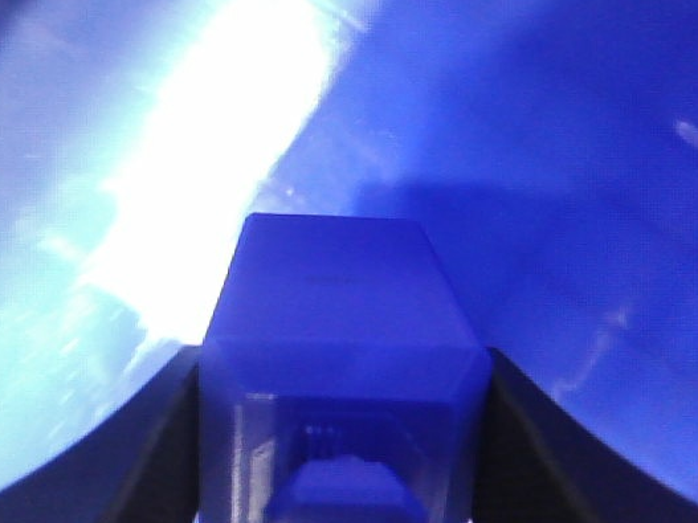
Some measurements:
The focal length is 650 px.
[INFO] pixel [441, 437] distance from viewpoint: 93 millimeters
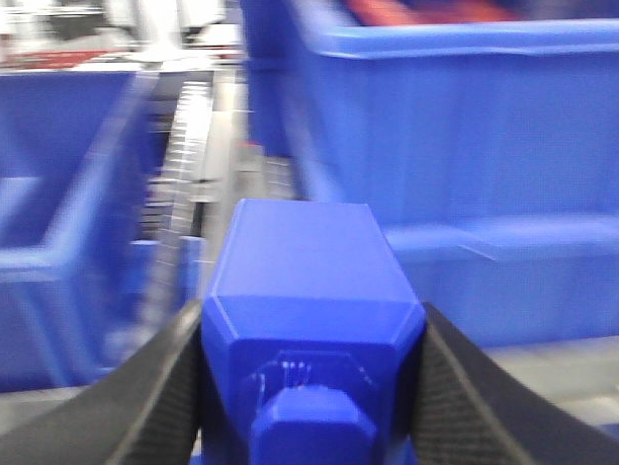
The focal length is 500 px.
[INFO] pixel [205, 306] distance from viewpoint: 97 millimeters
